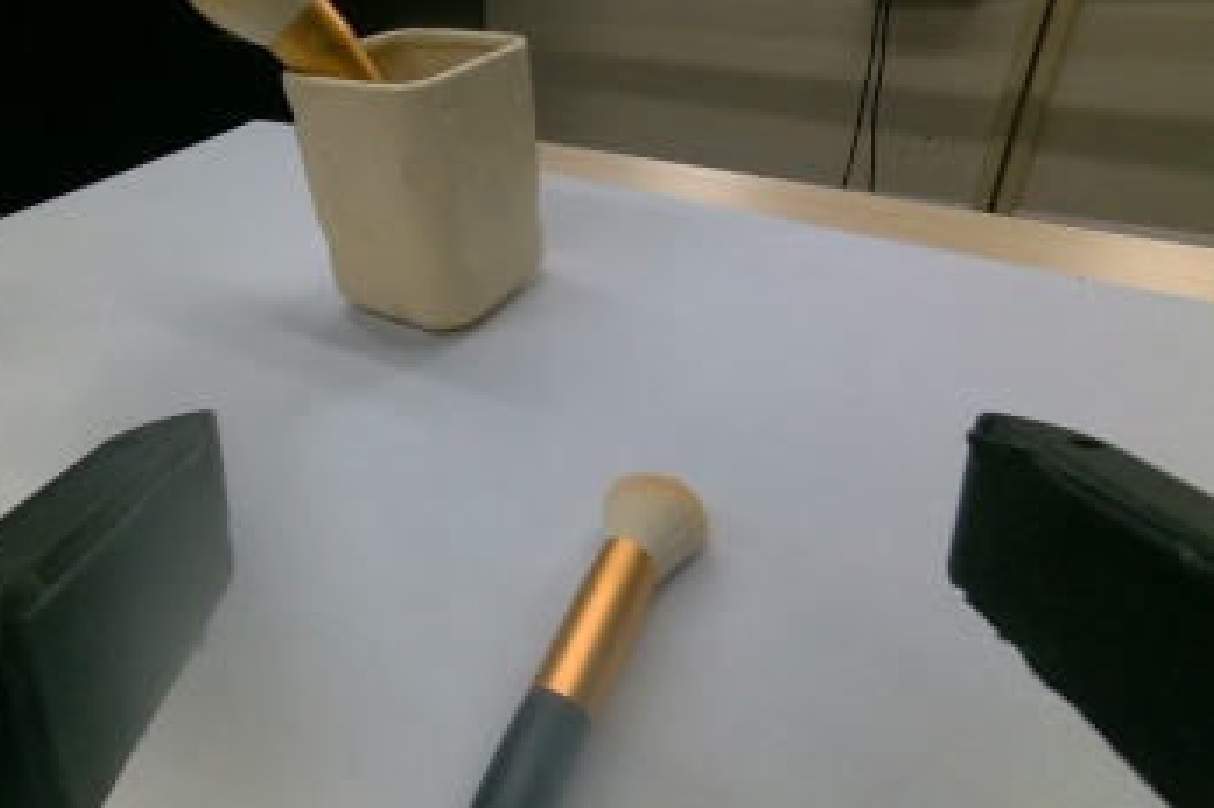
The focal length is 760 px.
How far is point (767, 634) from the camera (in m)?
0.200
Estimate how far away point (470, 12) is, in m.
1.340
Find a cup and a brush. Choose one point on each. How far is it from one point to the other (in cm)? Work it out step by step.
Cup: pixel (414, 138), depth ≈ 27.8 cm
Brush: pixel (652, 505), depth ≈ 20.8 cm
Gap across the image ≈ 14.5 cm
Depth gap = 27.8 - 20.8 = 7.0 cm
Straight-line distance = √(gap across the image² + depth gap²) = √(14.5² + 7.0²) = 16.1 cm
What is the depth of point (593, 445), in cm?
26.7
